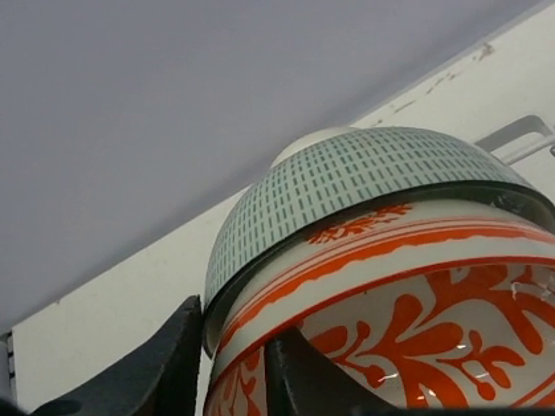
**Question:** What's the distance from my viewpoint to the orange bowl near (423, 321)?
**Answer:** 7.0 inches.

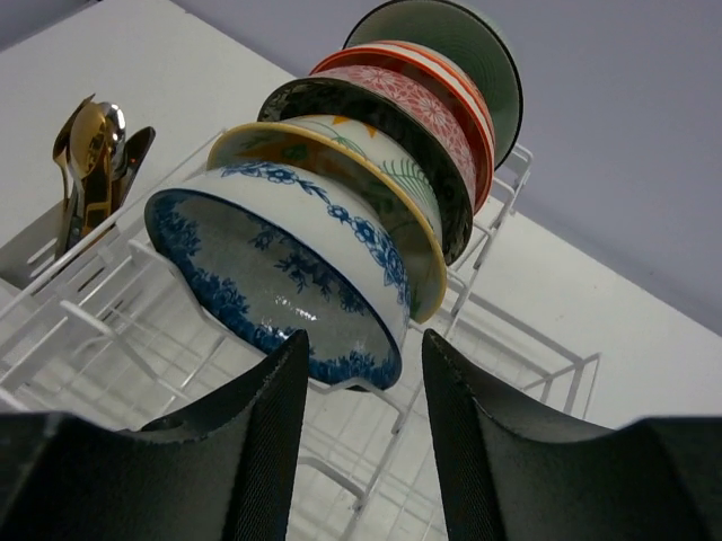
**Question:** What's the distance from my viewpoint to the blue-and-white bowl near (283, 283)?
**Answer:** 8.8 inches.

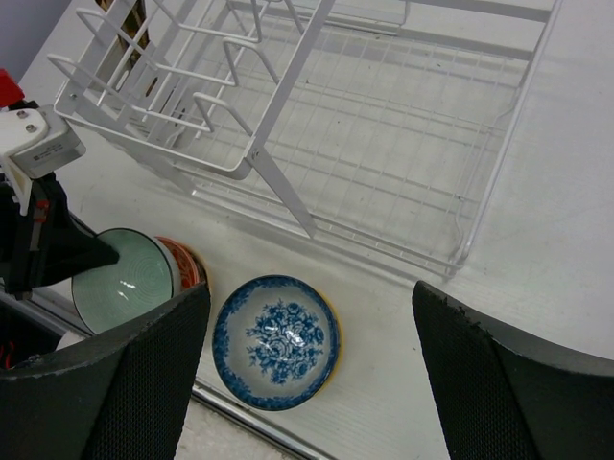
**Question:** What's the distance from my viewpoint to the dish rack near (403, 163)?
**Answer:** 17.7 inches.

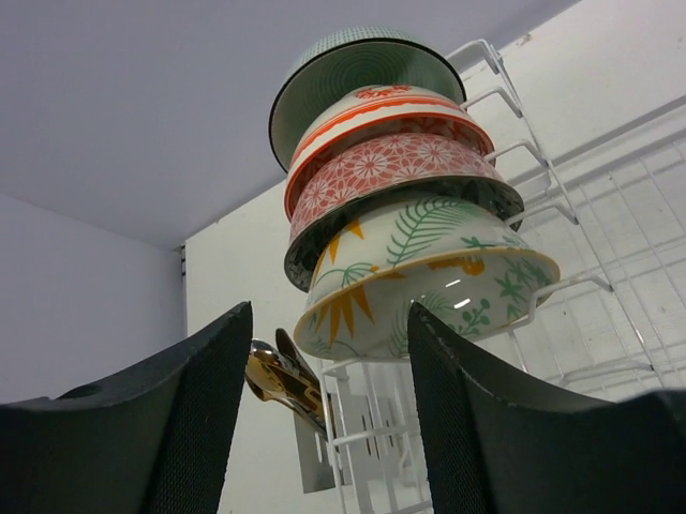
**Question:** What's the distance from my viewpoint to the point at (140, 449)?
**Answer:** 2.8 inches.

